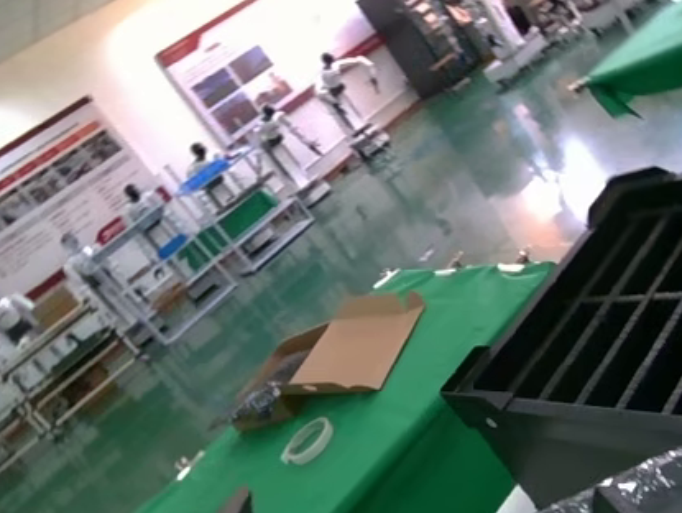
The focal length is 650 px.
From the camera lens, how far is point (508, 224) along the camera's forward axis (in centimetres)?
340.5

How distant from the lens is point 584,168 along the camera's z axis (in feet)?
11.105

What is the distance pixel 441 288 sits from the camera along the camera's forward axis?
1251 mm

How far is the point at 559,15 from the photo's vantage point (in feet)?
19.429

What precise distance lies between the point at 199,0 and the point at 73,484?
565.0cm

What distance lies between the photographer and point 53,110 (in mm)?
7364

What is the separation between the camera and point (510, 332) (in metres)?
0.572

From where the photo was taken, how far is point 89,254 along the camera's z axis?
643.2cm

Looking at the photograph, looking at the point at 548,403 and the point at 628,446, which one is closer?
the point at 628,446

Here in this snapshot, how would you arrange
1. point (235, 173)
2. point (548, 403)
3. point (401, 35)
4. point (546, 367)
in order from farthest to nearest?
point (401, 35)
point (235, 173)
point (546, 367)
point (548, 403)

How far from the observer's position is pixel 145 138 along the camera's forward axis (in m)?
7.655

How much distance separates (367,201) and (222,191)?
1807 mm

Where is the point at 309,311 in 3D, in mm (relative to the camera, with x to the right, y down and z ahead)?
(-206, 380, 4506)

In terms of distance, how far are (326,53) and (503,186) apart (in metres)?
4.706

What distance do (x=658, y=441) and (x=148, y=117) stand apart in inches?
310.24

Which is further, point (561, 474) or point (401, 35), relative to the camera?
point (401, 35)

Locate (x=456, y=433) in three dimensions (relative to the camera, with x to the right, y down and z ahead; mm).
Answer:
(169, 258, 931)

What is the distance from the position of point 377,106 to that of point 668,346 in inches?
323.75

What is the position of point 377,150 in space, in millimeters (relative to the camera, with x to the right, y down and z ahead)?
(460, -1312, 8001)

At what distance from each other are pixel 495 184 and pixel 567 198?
96.3 cm

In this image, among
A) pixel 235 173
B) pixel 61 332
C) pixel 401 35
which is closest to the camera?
pixel 61 332

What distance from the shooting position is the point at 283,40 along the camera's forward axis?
26.775 feet

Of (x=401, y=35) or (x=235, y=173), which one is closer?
(x=235, y=173)
